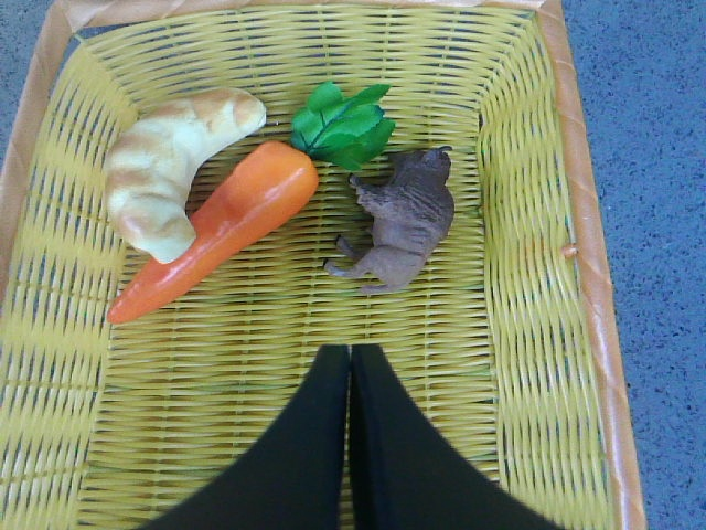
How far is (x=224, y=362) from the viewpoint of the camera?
0.998 feet

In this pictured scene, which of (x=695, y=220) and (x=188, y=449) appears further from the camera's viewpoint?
(x=695, y=220)

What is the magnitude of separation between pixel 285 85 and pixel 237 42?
3.6 centimetres

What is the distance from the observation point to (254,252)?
320 millimetres

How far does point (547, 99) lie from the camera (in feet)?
0.946

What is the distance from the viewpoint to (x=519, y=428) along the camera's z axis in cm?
27.5

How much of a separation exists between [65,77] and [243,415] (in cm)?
20.9

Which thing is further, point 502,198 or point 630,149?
point 630,149

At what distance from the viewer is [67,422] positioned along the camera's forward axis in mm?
278

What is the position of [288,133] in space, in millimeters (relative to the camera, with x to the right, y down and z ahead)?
(-37, -73, 333)

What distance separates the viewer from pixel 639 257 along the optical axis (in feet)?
1.054

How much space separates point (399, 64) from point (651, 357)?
22.0 cm

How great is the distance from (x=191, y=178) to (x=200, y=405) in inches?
4.90

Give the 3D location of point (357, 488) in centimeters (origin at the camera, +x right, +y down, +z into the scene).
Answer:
(0.1, 3.9, 8.9)

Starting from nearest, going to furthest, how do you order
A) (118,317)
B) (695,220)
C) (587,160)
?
(587,160)
(118,317)
(695,220)

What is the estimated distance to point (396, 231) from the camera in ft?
0.976

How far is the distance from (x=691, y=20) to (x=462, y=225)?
8.64 inches

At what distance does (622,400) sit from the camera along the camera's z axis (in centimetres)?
23.5

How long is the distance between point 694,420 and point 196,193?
0.304 metres

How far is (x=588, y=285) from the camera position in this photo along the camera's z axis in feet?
0.824

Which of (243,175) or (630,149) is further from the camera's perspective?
(630,149)

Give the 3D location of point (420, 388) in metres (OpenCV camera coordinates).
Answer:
(0.039, 0.073, 0.294)

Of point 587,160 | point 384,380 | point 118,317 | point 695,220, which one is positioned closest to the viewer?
point 384,380
